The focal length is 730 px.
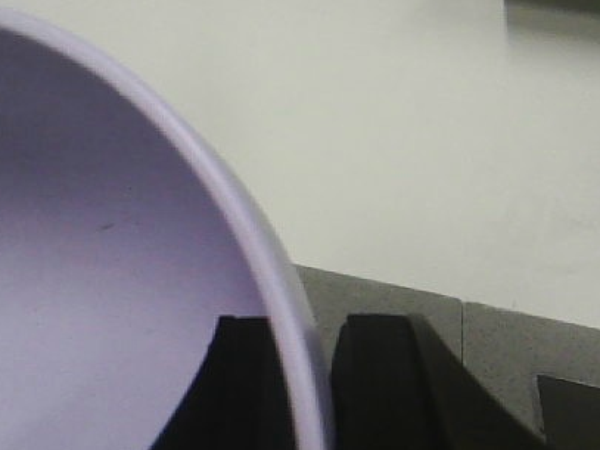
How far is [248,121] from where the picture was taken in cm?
68.8

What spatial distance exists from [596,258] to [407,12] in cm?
28.3

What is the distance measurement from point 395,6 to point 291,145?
0.161m

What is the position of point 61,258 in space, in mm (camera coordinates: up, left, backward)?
(-7, 51, -158)

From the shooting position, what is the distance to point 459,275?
703 millimetres

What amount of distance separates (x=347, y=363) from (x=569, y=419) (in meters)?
0.510

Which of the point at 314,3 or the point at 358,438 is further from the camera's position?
the point at 314,3

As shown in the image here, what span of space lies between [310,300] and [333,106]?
179 millimetres

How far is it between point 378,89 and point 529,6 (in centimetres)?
14.5

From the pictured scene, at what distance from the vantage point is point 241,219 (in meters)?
0.094

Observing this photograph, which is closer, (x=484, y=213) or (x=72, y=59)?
(x=72, y=59)

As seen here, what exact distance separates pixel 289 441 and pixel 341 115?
23.44 inches

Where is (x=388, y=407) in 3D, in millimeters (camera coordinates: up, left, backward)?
(-23, -11, -94)

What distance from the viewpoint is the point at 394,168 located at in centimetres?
67.6

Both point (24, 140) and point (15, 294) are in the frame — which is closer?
point (24, 140)

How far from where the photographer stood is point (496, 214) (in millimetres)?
672

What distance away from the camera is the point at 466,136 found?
2.132ft

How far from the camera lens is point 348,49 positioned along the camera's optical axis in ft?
2.105

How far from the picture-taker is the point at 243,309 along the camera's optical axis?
0.454 ft

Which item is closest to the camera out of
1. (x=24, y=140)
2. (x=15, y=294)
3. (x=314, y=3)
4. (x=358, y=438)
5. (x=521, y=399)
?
(x=358, y=438)

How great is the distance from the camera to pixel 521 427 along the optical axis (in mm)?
85

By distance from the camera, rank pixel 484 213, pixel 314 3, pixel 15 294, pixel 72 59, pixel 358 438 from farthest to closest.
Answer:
pixel 484 213 > pixel 314 3 > pixel 15 294 > pixel 72 59 > pixel 358 438

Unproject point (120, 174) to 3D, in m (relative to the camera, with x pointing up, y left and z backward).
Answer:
(0.010, 0.034, -0.141)
